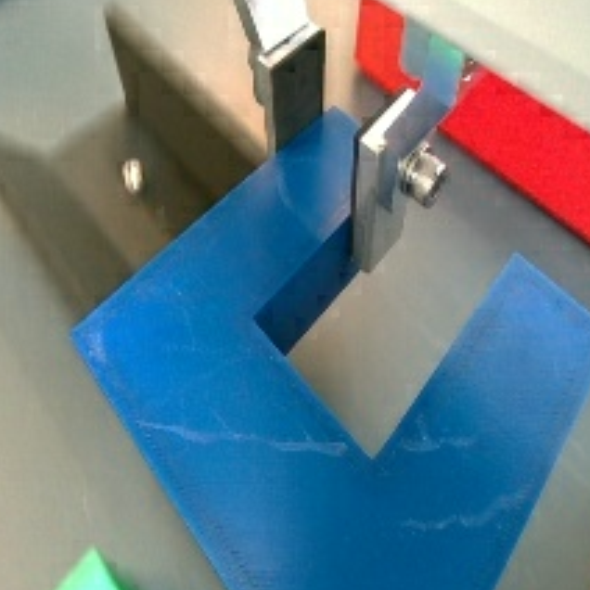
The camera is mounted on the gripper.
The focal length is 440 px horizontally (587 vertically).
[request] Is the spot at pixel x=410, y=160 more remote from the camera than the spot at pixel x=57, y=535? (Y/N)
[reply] N
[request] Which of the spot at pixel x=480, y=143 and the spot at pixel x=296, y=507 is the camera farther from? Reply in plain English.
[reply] That's the spot at pixel x=480, y=143.
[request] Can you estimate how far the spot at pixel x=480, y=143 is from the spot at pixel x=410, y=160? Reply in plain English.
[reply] My estimate is 156 millimetres.
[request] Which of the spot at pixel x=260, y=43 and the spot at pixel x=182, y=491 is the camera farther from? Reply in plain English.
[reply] The spot at pixel x=260, y=43, it's more distant.
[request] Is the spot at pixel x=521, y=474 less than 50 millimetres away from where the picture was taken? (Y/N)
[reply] N
